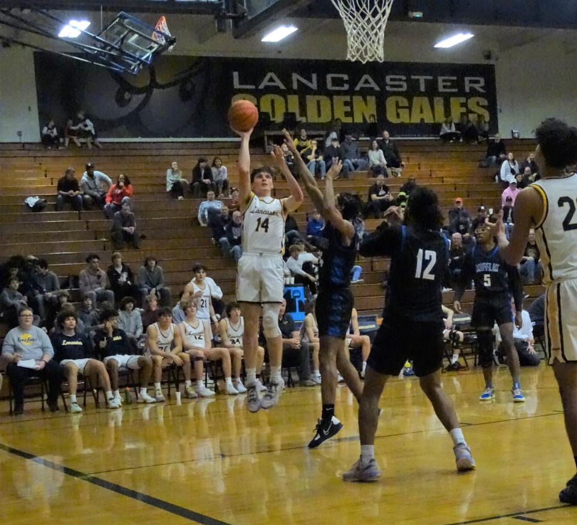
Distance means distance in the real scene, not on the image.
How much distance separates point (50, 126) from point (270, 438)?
620 inches

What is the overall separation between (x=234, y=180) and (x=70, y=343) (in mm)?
10266

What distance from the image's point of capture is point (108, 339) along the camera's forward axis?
37.3ft

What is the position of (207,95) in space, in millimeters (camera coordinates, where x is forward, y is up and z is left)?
(23299, 4520, 2187)

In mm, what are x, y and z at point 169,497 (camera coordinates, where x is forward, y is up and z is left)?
(4836, -1324, 671)

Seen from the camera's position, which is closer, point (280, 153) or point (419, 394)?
point (280, 153)

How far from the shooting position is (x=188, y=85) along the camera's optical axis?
75.6ft

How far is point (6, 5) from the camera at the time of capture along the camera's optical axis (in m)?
11.5

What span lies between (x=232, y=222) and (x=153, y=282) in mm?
2659

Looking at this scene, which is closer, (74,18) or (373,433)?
(373,433)

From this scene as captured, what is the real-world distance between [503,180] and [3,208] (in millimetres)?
12302

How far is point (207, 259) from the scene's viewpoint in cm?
1639

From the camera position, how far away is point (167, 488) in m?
5.12

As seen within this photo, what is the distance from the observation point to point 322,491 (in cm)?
484

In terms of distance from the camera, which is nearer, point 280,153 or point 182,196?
point 280,153

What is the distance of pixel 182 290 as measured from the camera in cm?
1490

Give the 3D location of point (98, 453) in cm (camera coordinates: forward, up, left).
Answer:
(670, -149, 148)

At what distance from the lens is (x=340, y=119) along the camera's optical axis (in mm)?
24610

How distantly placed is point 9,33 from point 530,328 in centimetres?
1522

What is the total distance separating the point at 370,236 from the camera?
5.07m

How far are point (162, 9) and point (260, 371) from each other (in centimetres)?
537

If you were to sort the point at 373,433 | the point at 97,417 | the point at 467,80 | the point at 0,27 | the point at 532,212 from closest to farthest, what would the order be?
1. the point at 532,212
2. the point at 373,433
3. the point at 97,417
4. the point at 0,27
5. the point at 467,80

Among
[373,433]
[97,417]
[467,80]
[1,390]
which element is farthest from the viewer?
[467,80]
